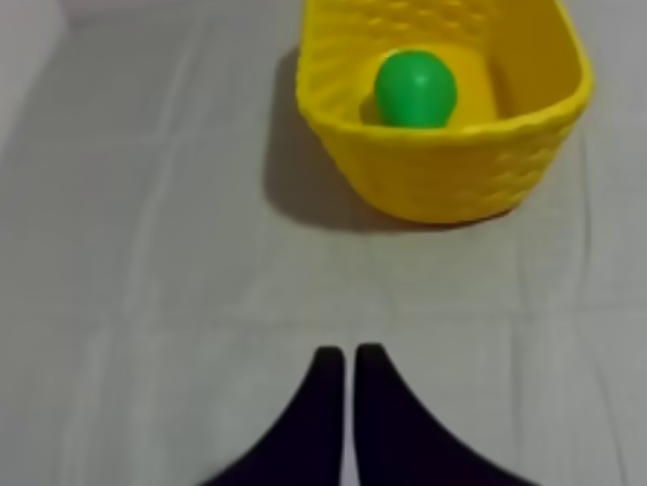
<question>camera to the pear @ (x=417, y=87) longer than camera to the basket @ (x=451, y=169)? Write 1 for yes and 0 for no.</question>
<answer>1</answer>
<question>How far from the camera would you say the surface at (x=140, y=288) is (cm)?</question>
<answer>approximately 42.2 cm</answer>
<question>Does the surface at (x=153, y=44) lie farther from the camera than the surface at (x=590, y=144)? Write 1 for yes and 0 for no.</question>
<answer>1</answer>
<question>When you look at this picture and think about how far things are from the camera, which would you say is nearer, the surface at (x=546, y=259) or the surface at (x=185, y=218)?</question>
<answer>the surface at (x=546, y=259)</answer>
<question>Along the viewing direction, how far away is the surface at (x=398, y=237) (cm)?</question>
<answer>approximately 41.3 cm</answer>
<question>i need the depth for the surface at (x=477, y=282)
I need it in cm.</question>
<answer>approximately 38.3 cm</answer>
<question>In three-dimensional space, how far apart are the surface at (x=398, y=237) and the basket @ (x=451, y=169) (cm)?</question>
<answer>approximately 8.9 cm</answer>
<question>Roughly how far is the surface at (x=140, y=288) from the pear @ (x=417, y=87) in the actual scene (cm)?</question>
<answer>approximately 25.9 cm</answer>
